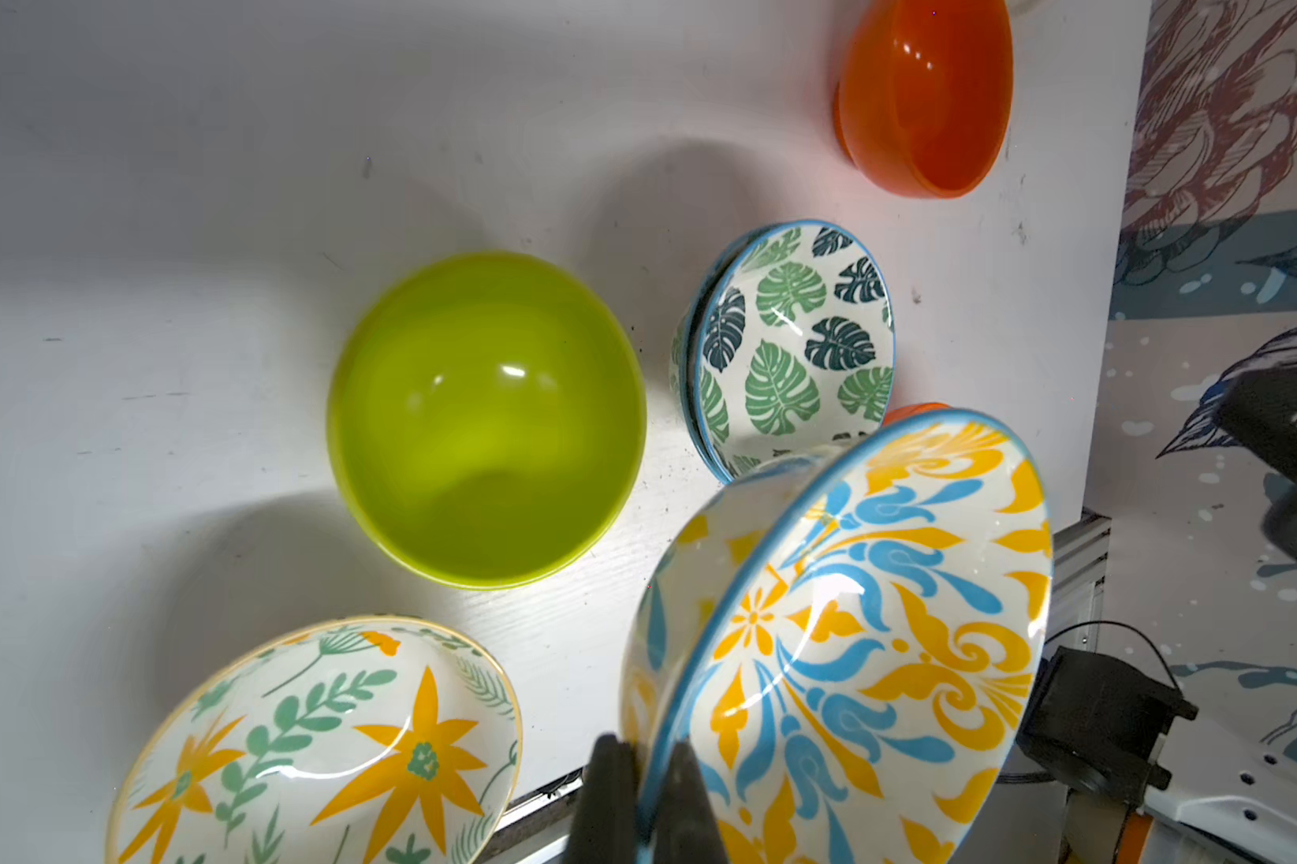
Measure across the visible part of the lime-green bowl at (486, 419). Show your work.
Actual span ≈ 10.7 cm
Edges: (414, 275), (561, 569)
Span in pixels = √((561 − 414)² + (569 − 275)²) = 329 px
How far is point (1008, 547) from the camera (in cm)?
13.6
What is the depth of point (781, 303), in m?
0.26
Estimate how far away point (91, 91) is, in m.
0.16
